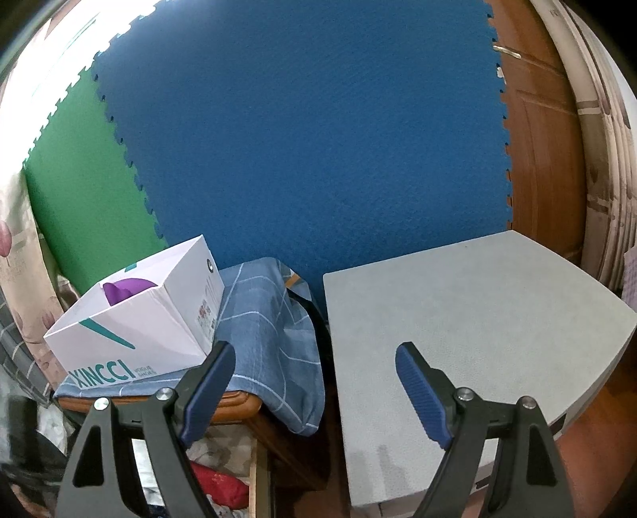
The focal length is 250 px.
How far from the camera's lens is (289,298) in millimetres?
537

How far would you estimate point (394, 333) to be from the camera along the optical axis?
0.284 metres

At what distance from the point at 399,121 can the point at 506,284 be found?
39.2cm

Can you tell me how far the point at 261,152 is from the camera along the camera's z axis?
1.557ft

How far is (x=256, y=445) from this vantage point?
0.296 meters

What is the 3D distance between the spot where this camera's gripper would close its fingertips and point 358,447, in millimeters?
120

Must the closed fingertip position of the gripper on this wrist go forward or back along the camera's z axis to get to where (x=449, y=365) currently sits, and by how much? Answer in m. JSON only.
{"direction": "forward", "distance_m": 0.083}

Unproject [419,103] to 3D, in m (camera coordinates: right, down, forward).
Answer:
(0.234, -0.381, 0.406)

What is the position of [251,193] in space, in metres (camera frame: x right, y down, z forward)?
(-0.142, -0.185, 0.519)

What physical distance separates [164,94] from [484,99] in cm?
77.4

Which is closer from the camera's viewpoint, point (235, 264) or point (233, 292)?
point (233, 292)

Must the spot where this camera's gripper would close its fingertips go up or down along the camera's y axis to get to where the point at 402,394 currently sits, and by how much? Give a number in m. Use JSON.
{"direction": "down", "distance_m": 0.077}

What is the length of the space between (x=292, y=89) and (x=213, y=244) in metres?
0.412

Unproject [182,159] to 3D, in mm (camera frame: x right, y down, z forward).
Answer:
(-308, -272, 468)

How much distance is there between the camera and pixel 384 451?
156mm

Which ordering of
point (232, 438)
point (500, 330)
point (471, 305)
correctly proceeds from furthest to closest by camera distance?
point (232, 438)
point (471, 305)
point (500, 330)

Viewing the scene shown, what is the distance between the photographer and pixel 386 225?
55.2 centimetres

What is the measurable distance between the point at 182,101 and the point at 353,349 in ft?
1.983

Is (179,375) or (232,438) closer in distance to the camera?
(179,375)

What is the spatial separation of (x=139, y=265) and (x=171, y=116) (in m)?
0.350

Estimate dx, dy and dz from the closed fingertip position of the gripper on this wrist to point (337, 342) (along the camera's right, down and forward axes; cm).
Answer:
(2.7, 4.8, 17.0)

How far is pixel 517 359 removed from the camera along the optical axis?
17.9 cm

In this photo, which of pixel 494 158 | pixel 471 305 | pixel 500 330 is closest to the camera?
pixel 500 330

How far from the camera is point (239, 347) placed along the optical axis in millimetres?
281

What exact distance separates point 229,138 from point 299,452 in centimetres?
64.9

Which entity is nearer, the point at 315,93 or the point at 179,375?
the point at 179,375

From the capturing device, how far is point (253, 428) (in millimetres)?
271
